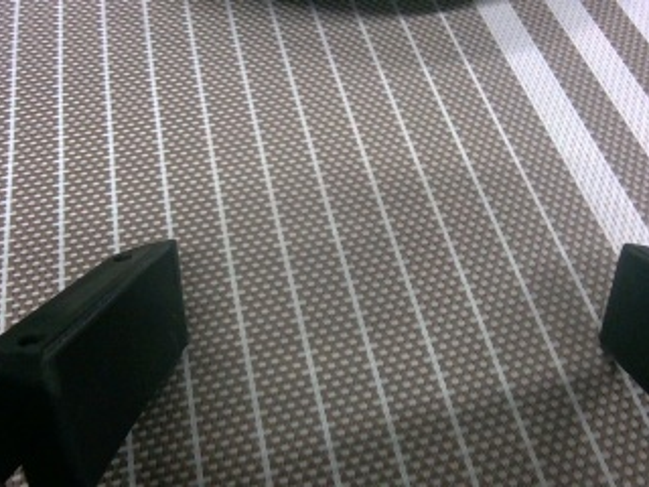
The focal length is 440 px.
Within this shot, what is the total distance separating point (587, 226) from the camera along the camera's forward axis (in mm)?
104

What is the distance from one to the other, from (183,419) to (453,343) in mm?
58

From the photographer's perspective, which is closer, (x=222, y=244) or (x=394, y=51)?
(x=222, y=244)

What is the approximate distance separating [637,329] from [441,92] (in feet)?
0.260

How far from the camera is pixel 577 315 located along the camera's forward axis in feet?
0.311

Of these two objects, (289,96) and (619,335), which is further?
(289,96)

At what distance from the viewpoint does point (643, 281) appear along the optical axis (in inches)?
2.85

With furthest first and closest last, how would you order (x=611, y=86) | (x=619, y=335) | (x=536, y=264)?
(x=611, y=86) > (x=536, y=264) > (x=619, y=335)

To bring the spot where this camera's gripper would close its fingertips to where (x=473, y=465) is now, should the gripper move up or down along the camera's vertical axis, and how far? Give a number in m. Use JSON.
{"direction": "down", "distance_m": 0.036}

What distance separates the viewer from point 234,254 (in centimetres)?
10.5

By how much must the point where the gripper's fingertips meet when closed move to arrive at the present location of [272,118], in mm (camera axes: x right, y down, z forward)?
(-31, -42, 9)

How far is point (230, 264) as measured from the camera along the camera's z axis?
104mm

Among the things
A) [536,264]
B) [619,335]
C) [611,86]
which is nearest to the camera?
[619,335]

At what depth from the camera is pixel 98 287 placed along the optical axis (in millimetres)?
70

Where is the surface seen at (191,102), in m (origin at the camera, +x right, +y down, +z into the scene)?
(-0.037, -0.039, 0.125)

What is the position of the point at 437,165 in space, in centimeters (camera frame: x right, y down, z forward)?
(2.9, -2.0, 11.3)

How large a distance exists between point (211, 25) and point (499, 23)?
0.294ft

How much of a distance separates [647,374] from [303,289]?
6.8cm

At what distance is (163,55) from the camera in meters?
0.133

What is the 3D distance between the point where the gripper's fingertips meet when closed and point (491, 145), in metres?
0.044

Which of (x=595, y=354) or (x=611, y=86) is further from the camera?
(x=611, y=86)

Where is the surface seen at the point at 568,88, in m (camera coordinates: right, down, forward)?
(0.070, -0.045, 0.122)

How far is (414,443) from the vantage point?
0.086 metres

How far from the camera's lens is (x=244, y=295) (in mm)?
101

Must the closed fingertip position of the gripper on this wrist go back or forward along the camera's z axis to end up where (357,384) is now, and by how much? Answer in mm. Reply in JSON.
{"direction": "back", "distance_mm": 21}

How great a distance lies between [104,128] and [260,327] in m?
0.072

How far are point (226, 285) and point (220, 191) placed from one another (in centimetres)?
2.5
